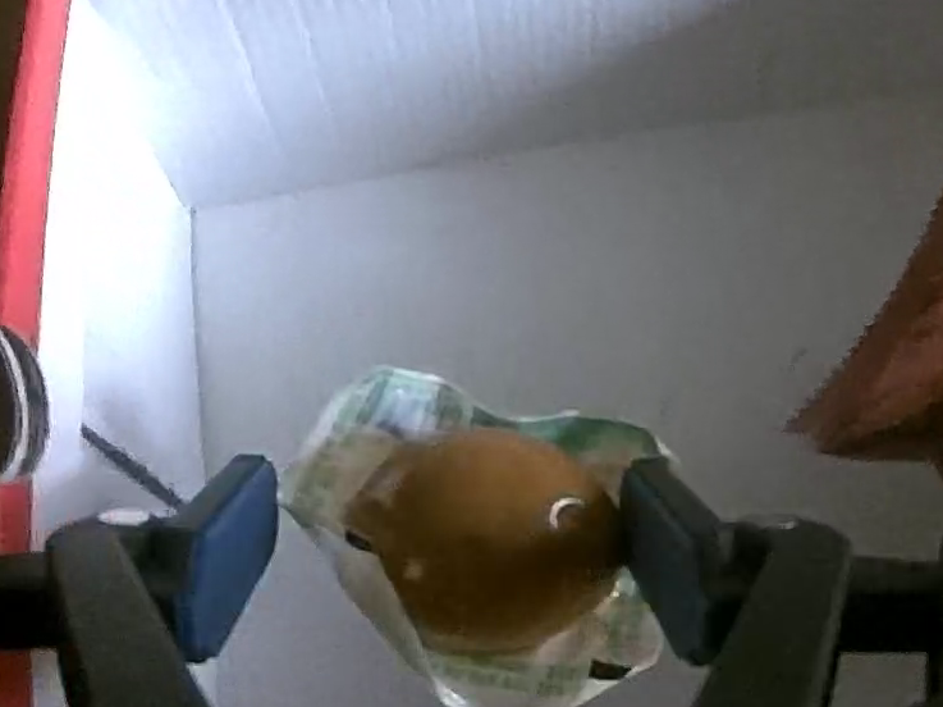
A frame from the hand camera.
I need the width of the brown bun at [493, 536]. (in centimetres) Digits only.
3.4
Estimate depth: the white box at [607, 119]. (in centimetres) Digits only.
27.9
distance from the brown bun at [493, 536] to the white box at [607, 119] in centimetres? Digits only.
17.0
